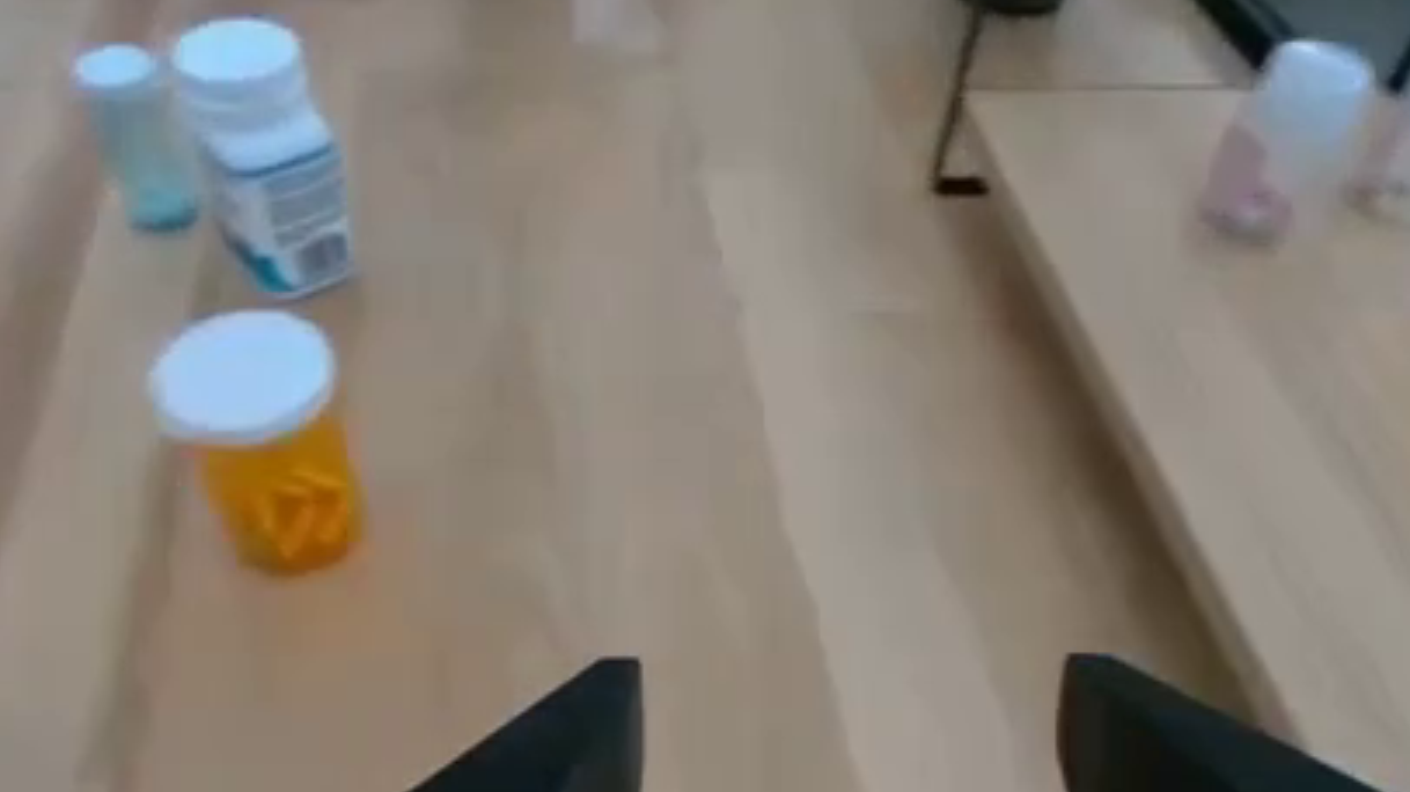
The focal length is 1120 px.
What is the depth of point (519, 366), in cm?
39.3
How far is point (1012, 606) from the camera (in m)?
0.346
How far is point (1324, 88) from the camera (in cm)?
36.1
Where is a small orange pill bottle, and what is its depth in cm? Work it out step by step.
Location: (244, 366)
Edge pixels: (230, 313), (280, 572)
Apparent size = √((280 - 230)² + (572 - 313)²) = 264 px
Physical size ≈ 7.5 cm
Depth = focal length × physical size / apparent size = 1120 × 7.5 / 264 = 31.8 cm
